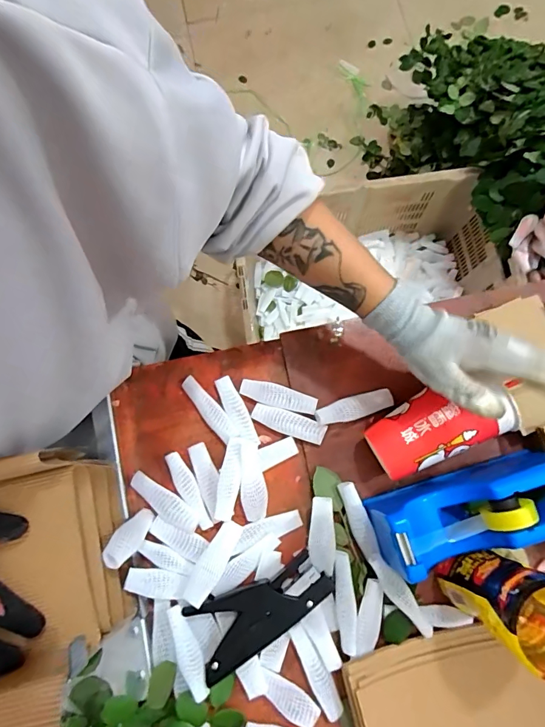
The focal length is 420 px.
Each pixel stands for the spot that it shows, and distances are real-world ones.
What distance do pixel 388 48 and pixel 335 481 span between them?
1.806 metres

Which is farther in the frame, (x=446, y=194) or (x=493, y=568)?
(x=446, y=194)

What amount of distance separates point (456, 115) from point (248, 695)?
4.259 ft

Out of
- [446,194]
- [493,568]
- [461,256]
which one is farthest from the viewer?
[461,256]

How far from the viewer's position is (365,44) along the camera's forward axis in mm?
1632

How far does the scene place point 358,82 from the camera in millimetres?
1576

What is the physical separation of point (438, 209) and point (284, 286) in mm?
494

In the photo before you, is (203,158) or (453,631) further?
(453,631)

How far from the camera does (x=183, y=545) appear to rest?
1.499ft

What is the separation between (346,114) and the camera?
154.7cm

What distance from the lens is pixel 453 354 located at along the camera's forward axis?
0.358 meters

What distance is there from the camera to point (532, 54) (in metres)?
1.082

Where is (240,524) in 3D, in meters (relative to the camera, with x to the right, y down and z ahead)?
(-0.036, 0.177, 0.462)

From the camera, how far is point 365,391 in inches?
19.31

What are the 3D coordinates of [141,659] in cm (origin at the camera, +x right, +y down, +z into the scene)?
(-13.5, 30.5, 43.2)

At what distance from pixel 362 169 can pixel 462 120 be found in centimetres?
43.0

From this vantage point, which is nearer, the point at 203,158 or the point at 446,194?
the point at 203,158

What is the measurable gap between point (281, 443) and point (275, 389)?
63mm

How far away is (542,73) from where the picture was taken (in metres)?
1.025

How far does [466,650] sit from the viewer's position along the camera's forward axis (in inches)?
16.47

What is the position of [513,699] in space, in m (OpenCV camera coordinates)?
(0.243, 0.340, 0.425)

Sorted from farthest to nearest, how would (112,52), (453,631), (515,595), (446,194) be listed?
1. (446,194)
2. (453,631)
3. (515,595)
4. (112,52)

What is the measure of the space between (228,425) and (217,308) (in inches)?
39.63
